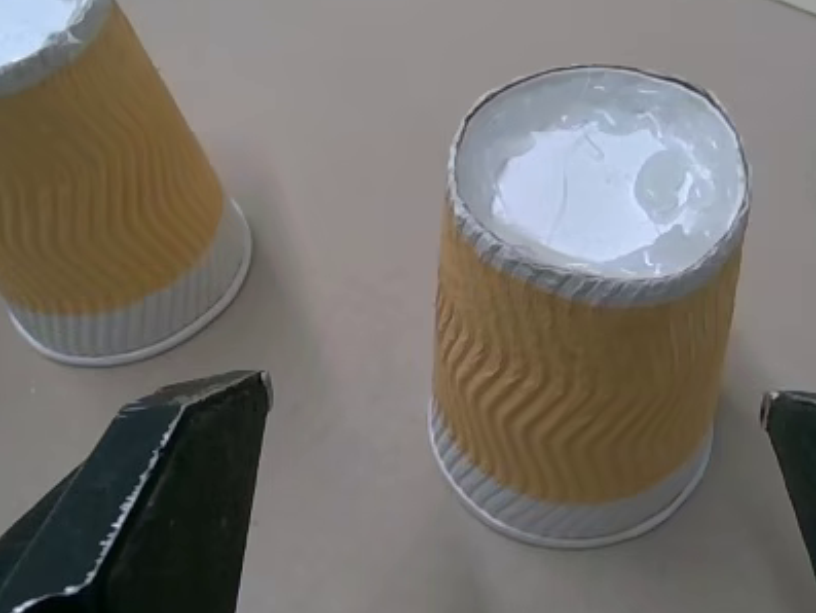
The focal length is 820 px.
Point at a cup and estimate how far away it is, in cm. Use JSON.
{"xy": [599, 196], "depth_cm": 13.4}
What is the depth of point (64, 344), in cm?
21.4
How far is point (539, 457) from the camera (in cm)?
15.9
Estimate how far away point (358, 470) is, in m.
0.198
